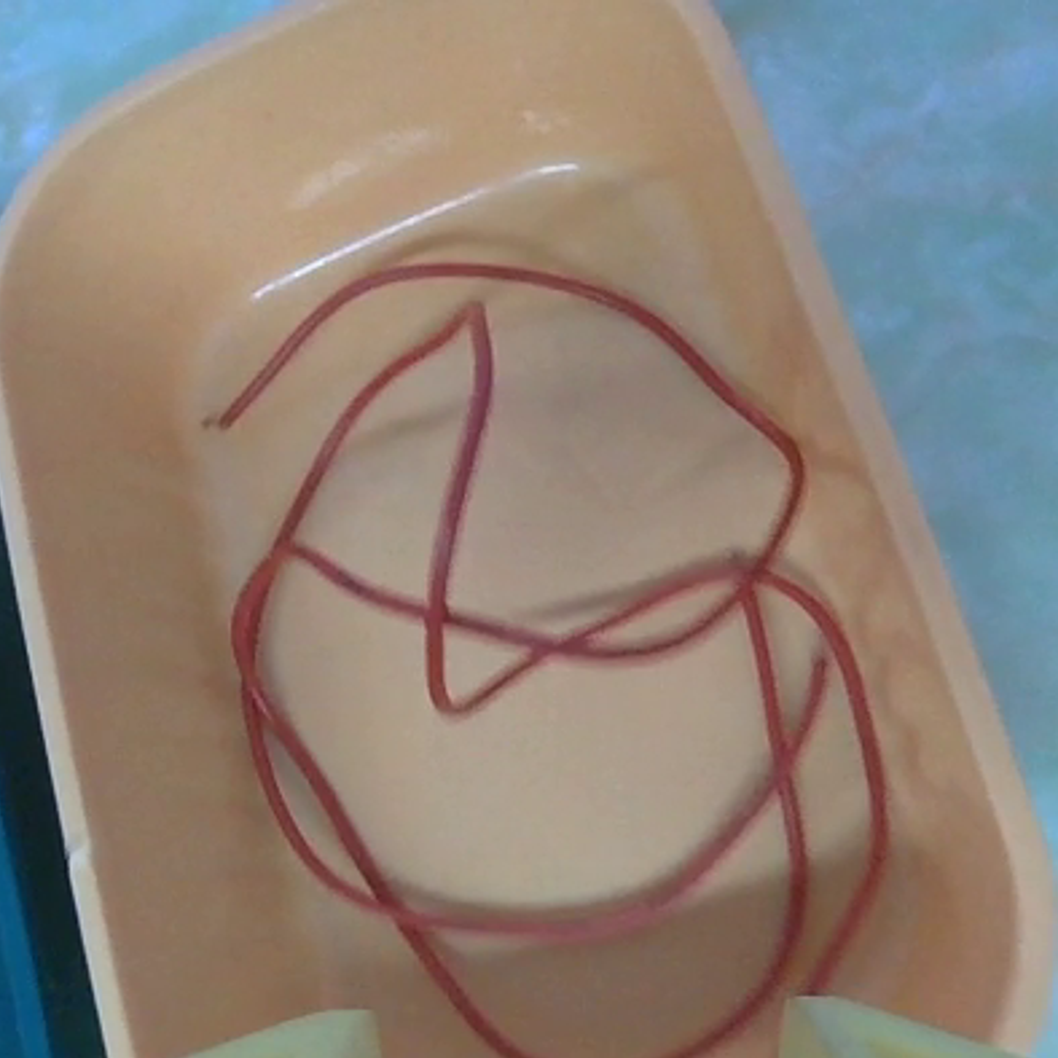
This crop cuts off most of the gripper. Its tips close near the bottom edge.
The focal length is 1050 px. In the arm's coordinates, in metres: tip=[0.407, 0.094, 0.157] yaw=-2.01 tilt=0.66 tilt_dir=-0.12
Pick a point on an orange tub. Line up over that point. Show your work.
Orange tub: at (914, 618)
Going straight down, the gripper lands at: (737, 931)
Error right in the picture ≈ 0.037 m
Error up in the picture ≈ 0.054 m
Picture right, in the arm's axes = (cos(yaw), sin(yaw)) = (cos(-2.01), sin(-2.01)) = (-0.425, -0.905)
Picture up, in the arm's axes = (-sin(yaw), cos(yaw)) = (0.905, -0.425)
Move = error right × picture right + error up × picture up = 0.037 × (-0.425, -0.905) + 0.054 × (0.905, -0.425) = (0.033, -0.056) m
Target = tip + move = (0.407, 0.094) + (0.033, -0.056) = (0.440, 0.038) m
Distance to move = √(0.033² + (-0.056)²) = 0.065 m
Lined up to begin with (within 0.02 m)? 0.065 ≥ 0.02, so no
